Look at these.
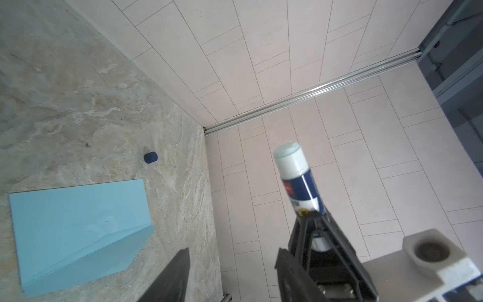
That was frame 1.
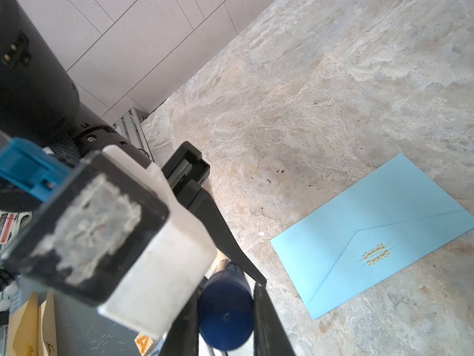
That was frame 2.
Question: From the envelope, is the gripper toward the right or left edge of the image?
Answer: Left.

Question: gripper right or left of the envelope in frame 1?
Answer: Right.

